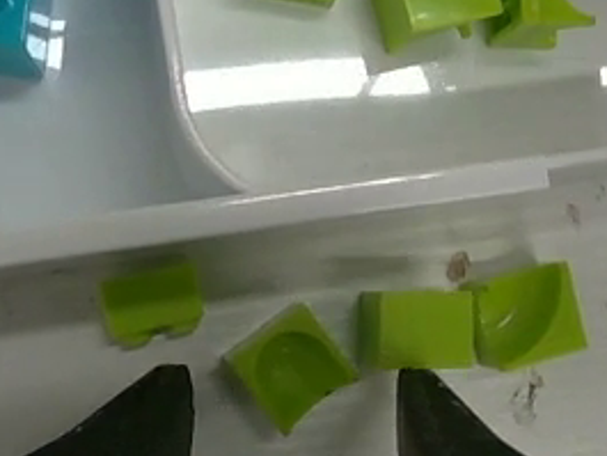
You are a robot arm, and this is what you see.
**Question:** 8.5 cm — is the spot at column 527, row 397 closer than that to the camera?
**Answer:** No.

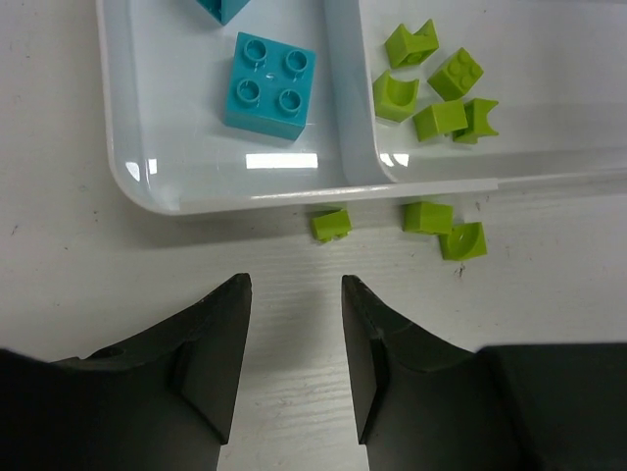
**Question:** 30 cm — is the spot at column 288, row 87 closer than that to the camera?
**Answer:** Yes.

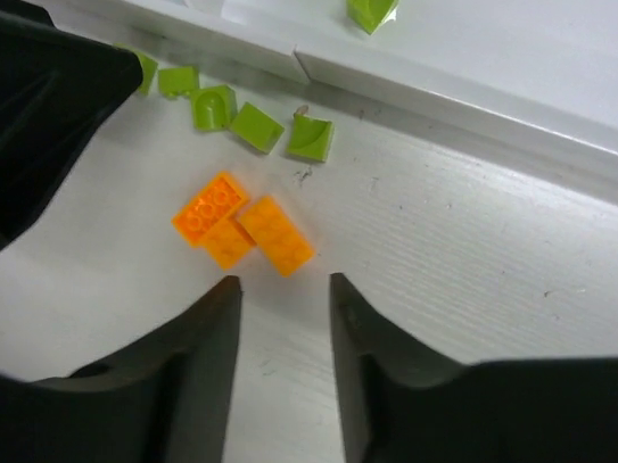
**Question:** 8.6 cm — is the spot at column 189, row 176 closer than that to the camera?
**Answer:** No.

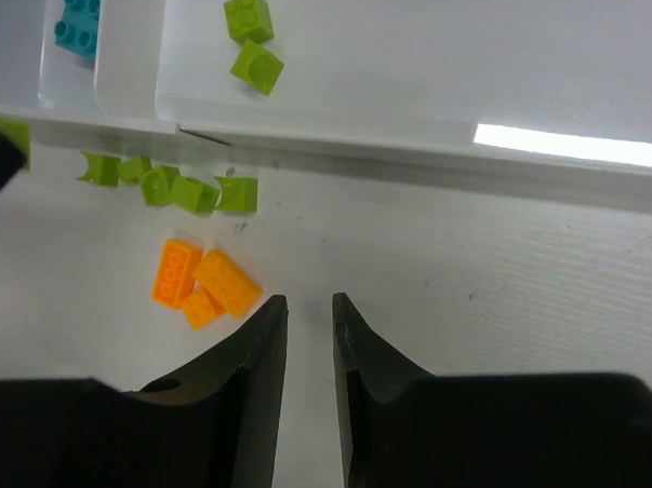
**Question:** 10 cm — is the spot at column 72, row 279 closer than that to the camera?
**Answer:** No.

